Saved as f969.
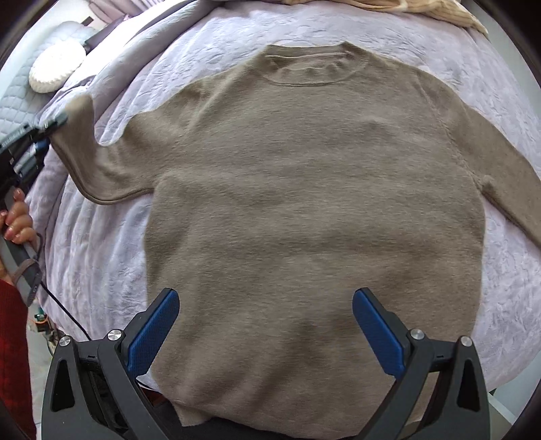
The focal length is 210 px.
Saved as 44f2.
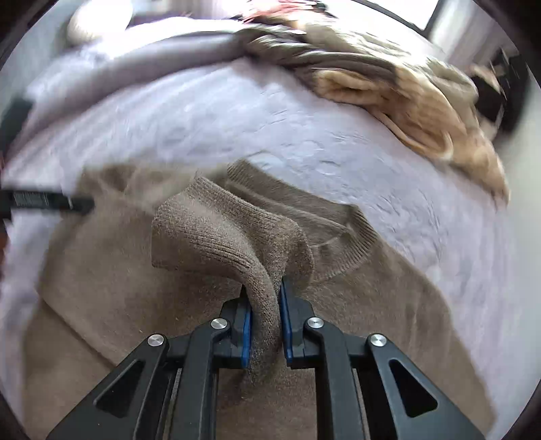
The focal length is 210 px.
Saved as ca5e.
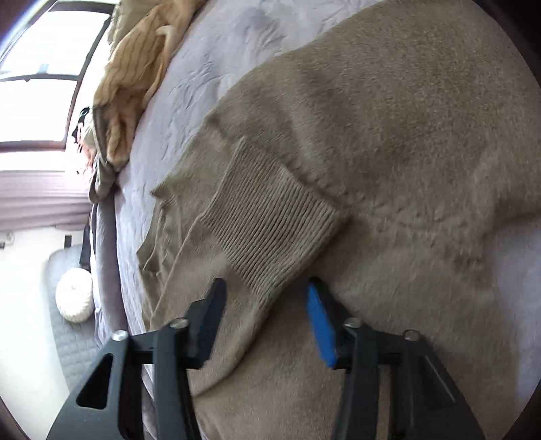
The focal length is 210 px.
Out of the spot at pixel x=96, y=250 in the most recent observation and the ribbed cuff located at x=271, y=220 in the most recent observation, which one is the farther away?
The spot at pixel x=96, y=250 in the most recent observation
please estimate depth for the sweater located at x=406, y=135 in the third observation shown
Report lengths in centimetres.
6.4 cm
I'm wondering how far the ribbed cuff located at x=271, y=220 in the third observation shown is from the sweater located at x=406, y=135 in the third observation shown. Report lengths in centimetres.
8.1 cm
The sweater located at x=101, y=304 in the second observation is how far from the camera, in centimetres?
11.9 cm
